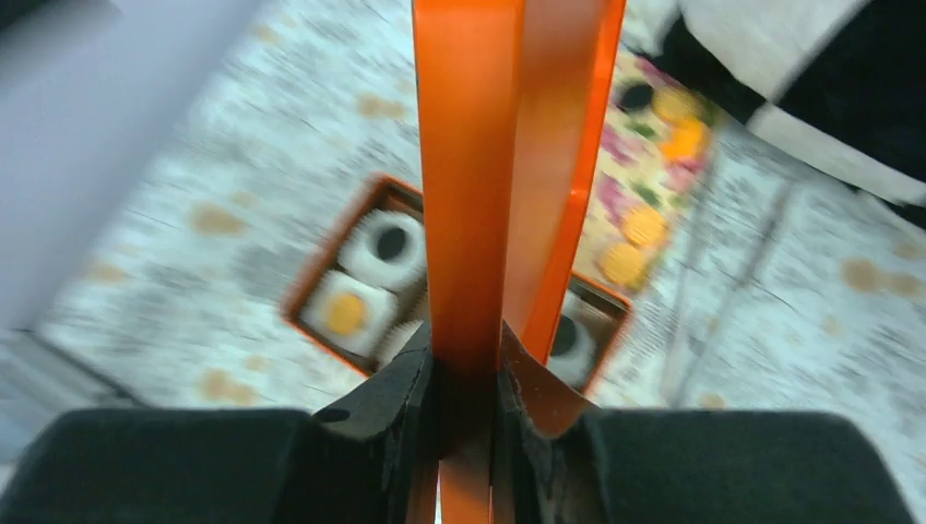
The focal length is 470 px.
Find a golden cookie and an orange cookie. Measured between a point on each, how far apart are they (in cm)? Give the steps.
Golden cookie: pixel (644, 223), depth ~ 52.6 cm
Orange cookie: pixel (345, 316), depth ~ 53.5 cm
Offset in the image plane ~ 35.2 cm
Depth offset = 53.5 - 52.6 = 0.9 cm
Total distance = sqrt(offset in the image plane**2 + depth offset**2) = sqrt(35.2**2 + 0.9**2) = 35.2 cm
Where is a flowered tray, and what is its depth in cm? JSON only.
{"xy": [657, 141], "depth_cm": 56.1}
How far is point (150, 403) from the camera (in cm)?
54.9
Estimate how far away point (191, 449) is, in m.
0.032
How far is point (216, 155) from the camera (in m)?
0.641
